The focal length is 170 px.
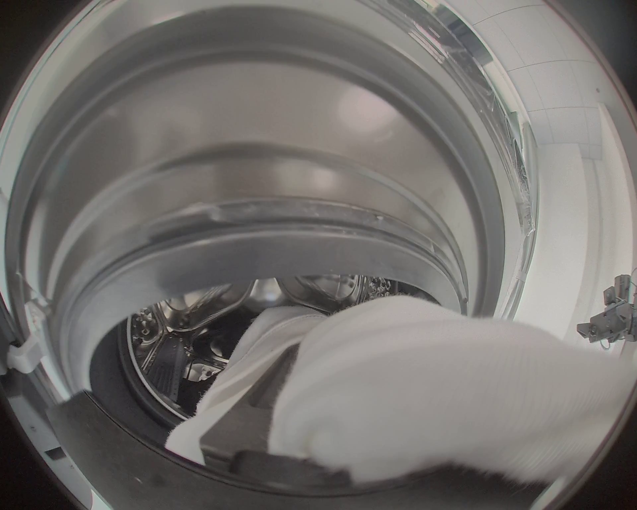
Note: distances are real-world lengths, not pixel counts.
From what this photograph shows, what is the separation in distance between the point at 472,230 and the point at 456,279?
0.129ft

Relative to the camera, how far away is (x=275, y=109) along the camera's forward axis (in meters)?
0.05

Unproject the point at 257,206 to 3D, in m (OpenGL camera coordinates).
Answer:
(-0.020, 0.016, -0.053)

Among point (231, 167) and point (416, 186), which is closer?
point (231, 167)

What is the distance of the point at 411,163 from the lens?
0.07m

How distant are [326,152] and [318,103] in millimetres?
19

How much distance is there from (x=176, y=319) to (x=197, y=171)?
0.41 m

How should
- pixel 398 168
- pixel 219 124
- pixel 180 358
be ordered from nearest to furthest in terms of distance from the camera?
1. pixel 219 124
2. pixel 398 168
3. pixel 180 358

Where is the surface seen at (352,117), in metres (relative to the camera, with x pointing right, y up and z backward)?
(0.013, 0.052, -0.054)

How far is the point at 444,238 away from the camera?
8.7cm

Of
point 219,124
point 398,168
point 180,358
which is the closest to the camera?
point 219,124

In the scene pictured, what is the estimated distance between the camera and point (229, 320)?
35.4 cm

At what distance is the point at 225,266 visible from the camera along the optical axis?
0.176 feet

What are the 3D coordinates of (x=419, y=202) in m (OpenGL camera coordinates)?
(0.049, 0.025, -0.074)

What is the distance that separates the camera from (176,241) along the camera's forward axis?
0.05m

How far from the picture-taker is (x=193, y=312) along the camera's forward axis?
0.32 m

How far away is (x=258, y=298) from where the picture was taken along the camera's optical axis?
0.35 meters

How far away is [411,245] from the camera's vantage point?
0.08m

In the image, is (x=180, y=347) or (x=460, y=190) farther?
(x=180, y=347)

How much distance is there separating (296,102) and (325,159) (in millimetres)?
24

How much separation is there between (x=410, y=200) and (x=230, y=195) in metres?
0.07

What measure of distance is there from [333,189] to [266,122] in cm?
3.5

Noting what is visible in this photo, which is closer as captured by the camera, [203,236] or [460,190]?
[203,236]
